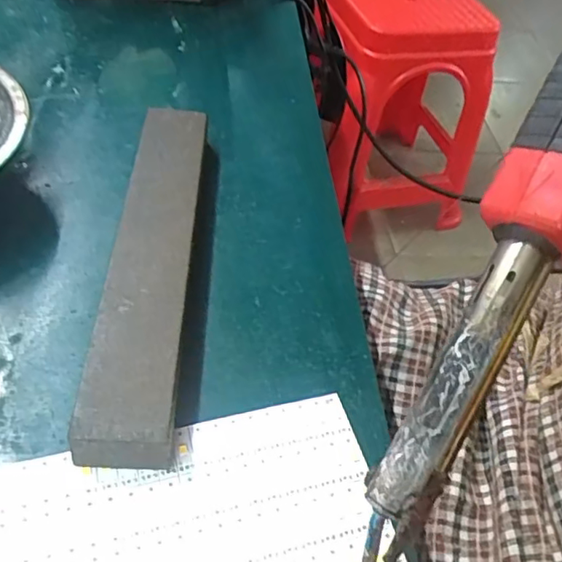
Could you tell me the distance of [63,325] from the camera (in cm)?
23.5

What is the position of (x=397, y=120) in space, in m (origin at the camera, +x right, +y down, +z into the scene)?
(0.291, -0.400, 1.450)

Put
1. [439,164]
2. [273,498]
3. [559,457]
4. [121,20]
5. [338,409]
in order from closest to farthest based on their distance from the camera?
[273,498], [338,409], [559,457], [121,20], [439,164]

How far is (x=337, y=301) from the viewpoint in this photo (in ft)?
0.858

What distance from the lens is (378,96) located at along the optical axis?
1084 mm

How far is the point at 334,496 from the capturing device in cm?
19.9

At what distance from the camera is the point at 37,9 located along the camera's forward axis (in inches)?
15.87

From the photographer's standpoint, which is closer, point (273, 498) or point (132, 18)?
point (273, 498)

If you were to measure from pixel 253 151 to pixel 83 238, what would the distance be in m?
0.109

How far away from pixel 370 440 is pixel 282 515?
0.044 metres

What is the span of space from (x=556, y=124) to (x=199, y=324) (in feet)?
0.493

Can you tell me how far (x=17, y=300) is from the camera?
24.0cm

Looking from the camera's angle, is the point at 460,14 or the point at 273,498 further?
the point at 460,14

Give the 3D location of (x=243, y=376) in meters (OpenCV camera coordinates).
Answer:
(-0.015, 0.037, 0.229)

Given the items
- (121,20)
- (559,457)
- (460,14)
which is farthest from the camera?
(460,14)

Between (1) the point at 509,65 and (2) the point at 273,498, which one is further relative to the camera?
(1) the point at 509,65

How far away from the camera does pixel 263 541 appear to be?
0.187 meters

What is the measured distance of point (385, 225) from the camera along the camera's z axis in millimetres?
1342

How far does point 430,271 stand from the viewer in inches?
51.86

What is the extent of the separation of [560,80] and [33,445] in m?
0.205

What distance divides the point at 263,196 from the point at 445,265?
1085 millimetres

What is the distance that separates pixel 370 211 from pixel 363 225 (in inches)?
1.40

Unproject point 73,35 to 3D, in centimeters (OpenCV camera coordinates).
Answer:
(-13.7, -16.2, 38.3)
